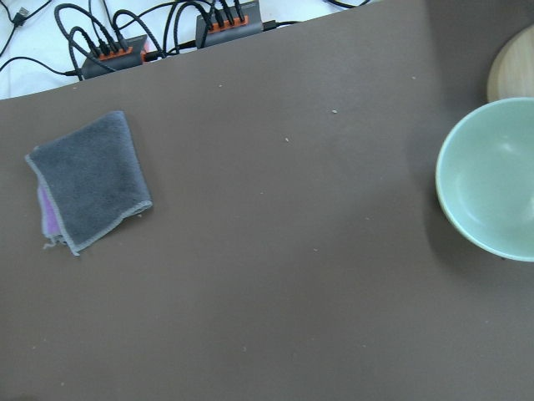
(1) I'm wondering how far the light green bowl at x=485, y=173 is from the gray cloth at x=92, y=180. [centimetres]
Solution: 40.4 cm.
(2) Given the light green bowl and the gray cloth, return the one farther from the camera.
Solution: The gray cloth.
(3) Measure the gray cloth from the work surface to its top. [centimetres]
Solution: 1.5 cm.
